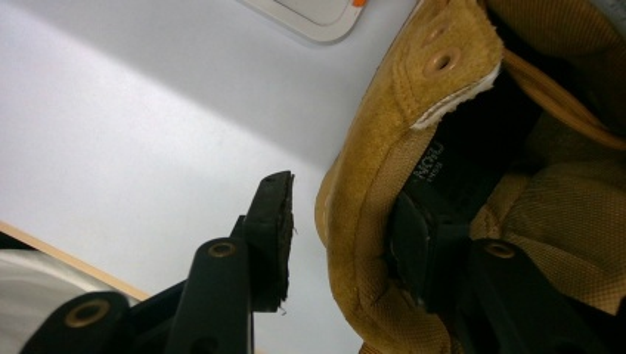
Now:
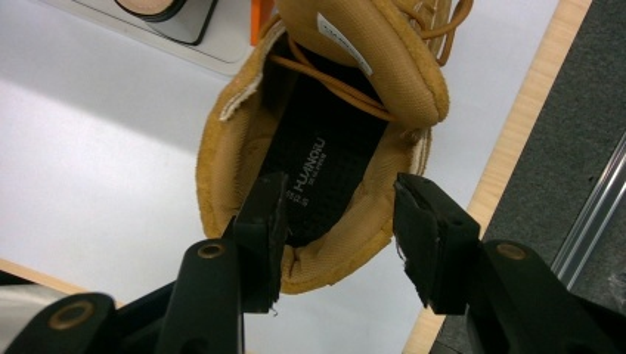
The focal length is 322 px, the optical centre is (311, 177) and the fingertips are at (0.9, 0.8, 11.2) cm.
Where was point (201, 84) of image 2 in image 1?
[277, 48]
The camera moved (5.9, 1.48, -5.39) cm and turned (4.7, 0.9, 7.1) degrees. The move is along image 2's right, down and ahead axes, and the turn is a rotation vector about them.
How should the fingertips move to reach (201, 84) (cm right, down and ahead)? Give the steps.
Same point in image 1: (277, 48)
Lens distortion: small
Corrected for the turn = (277, 48) rotated by (-4.7, -0.9, -7.1) degrees = (259, 83)
Shift in x = 259 - 201 = 58 px
Pixels from centre = 259 - 311 = -52 px
Depth = (focal length * move right - pixels from centre * move ahead) / shift = (322 * 5.9 - (-52) * (-5.39)) / 58 = (1899.8 - 280.28) / 58 = 1619.52 / 58 = 27.9 cm
Right of the camera = (x - centre x) * depth / focal length = (201 - 311) * 27.9 / 322 = -9.5 cm
Down from the camera = (y - centre y) * depth / focal length = (84 - 177) * 27.9 / 322 = -8.1 cm
Offset = (right, down, depth) - fingertips = (-9.5, -8.1, 27.9) - (0.9, 0.8, 11.2) = (-10.4, -8.9, 16.7) cm
Between the fingers? no
